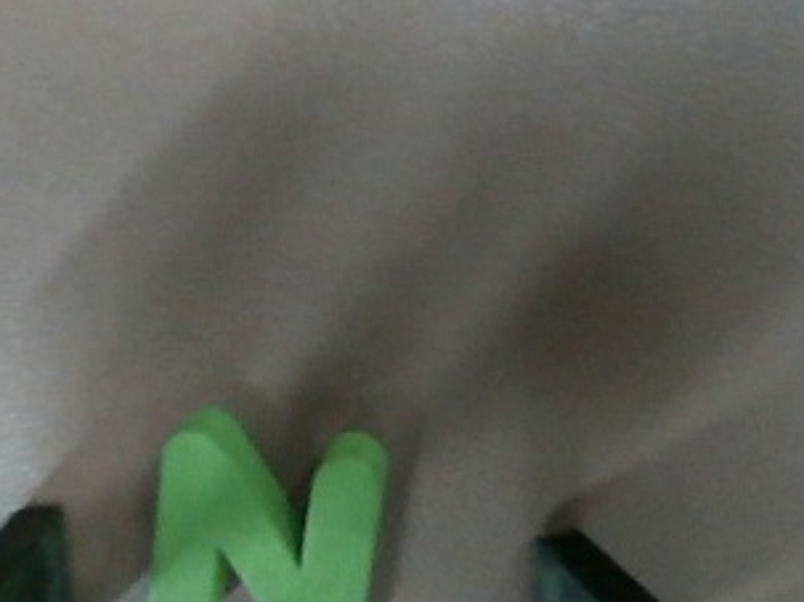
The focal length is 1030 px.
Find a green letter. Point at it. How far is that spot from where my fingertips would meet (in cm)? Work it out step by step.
Where the fingertips would meet: pixel (309, 534), depth ~ 16.4 cm
Green letter: pixel (226, 515), depth ~ 13.6 cm
Forward = object depth - fingertip depth = 13.6 - 16.4 = -2.8 cm
Right of the fingertips ~ -0.9 cm
Down from the fingertips ~ -1.3 cm
Total distance = sqrt(forward**2 + right**2 + down**2) = sqrt((-2.8)**2 + (-0.9)**2 + (-1.3)**2) = 3.2 cm
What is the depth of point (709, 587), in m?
0.137
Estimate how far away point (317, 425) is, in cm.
14.0
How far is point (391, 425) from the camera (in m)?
0.138
